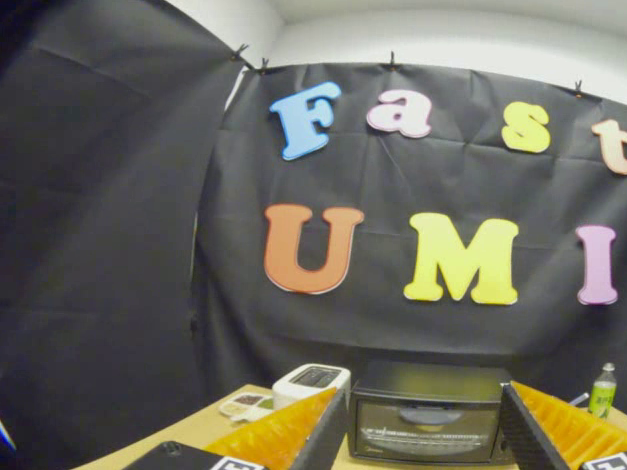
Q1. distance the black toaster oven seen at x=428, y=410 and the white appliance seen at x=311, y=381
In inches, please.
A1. Roughly 9.9 in.

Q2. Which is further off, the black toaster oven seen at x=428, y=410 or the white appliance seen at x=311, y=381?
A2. I'd go with the white appliance.

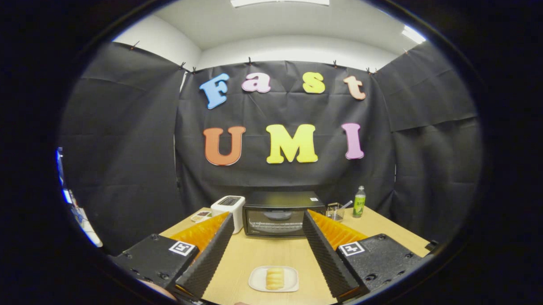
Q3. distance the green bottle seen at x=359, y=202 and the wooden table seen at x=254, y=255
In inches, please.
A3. Roughly 22.7 in.

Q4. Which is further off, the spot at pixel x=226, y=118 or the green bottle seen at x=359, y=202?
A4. I'd go with the spot at pixel x=226, y=118.

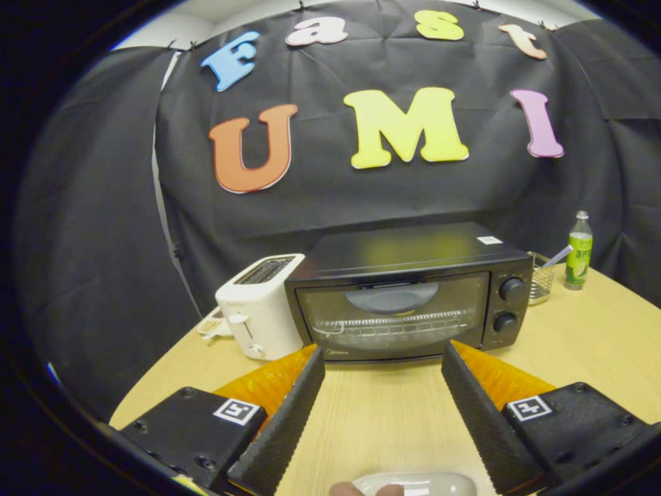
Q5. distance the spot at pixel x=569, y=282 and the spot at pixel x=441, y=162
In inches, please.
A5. Roughly 19.4 in.

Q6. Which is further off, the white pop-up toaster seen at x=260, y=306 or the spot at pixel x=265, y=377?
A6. I'd go with the white pop-up toaster seen at x=260, y=306.

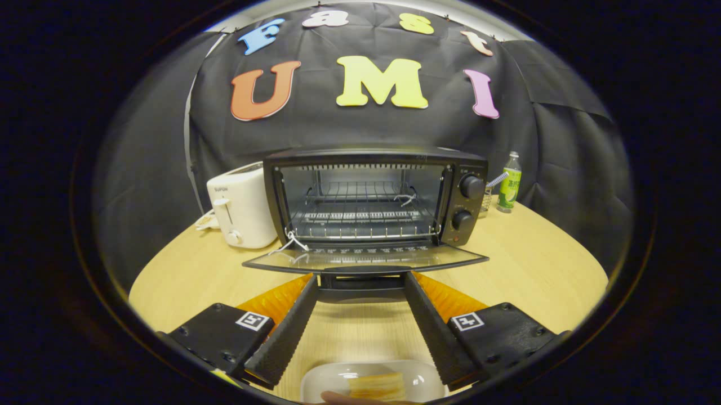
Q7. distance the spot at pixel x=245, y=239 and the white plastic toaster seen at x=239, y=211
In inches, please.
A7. Roughly 2.5 in.

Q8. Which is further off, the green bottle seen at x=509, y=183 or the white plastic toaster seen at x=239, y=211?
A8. I'd go with the green bottle.

